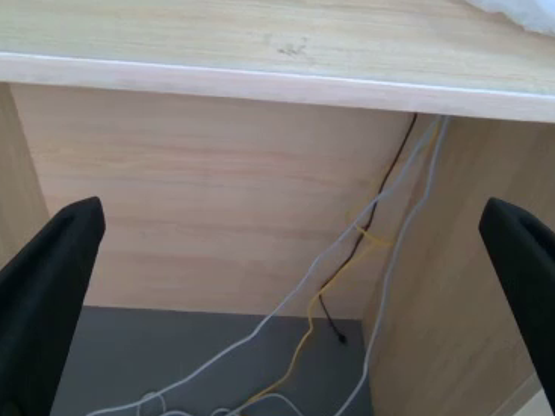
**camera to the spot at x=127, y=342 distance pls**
1.17 metres

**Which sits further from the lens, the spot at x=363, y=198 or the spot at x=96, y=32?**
The spot at x=363, y=198

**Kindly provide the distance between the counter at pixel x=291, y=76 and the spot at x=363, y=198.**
0.74 metres

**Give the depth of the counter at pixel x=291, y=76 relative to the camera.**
0.30 metres

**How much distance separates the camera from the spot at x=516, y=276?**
0.12 metres

